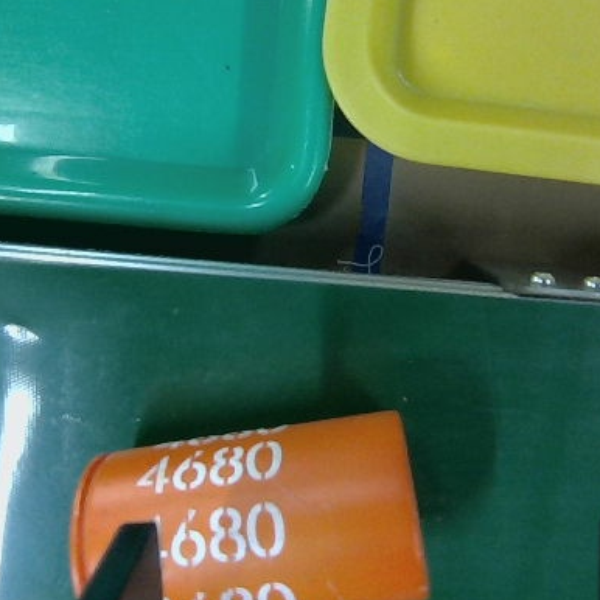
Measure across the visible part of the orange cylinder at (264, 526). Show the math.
Physical span ≈ 8.4 cm
Edges: (72, 554), (415, 505)
Apparent span = √((415 - 72)² + (554 - 505)²) = 346 px
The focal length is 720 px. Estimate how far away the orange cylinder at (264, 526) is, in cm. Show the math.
Depth = focal length × physical span / apparent span = 720 × 8.4 / 346 = 17.5 cm
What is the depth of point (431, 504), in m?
0.201
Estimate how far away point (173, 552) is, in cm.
16.9
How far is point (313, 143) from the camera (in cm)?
23.2
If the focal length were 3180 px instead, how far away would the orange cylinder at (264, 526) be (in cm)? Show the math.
Depth = focal length × physical span / apparent span = 3180 × 8.4 / 346 = 77.2 cm
